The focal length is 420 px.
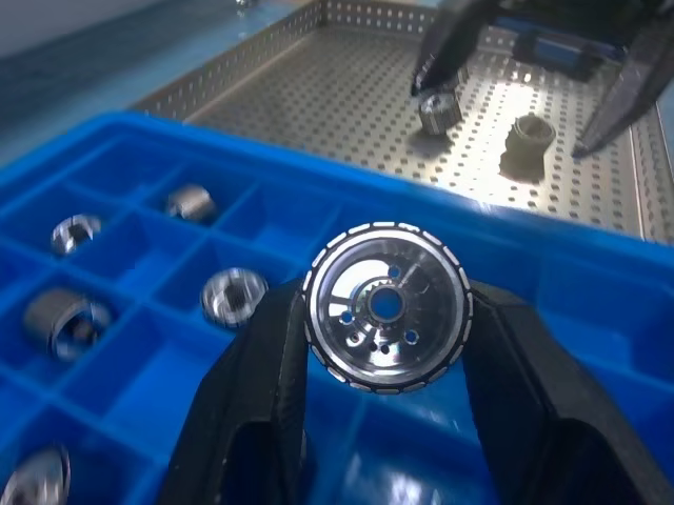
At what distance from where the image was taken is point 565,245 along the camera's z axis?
202mm

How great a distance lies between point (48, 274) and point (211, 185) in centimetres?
10.9

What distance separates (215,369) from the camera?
0.072m

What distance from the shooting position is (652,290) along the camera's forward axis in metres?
0.192

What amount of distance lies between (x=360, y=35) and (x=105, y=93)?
33.2 cm

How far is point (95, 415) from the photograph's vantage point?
0.184 meters

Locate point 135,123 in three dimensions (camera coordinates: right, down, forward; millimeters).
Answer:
(-131, -89, 272)

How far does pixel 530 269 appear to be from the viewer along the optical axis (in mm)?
215

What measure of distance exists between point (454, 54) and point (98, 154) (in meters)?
0.224

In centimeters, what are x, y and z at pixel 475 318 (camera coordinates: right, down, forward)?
(3.0, 1.3, 8.8)

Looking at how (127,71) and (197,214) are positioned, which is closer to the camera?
(197,214)

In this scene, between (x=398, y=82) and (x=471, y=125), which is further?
(x=398, y=82)

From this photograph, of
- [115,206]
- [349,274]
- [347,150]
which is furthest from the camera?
[347,150]

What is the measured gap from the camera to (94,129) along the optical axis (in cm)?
26.1

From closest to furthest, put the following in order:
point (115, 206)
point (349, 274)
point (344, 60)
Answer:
point (349, 274) < point (115, 206) < point (344, 60)

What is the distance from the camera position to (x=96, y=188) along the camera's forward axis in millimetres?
268

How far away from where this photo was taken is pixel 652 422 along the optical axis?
16.7 centimetres

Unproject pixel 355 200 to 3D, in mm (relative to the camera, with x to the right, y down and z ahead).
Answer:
(13, -33, 239)

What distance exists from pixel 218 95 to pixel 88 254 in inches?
10.50

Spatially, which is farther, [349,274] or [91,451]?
[91,451]

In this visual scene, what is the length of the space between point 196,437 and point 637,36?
182 millimetres

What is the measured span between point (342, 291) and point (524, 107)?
407 mm

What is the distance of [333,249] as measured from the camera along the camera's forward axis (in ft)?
0.315
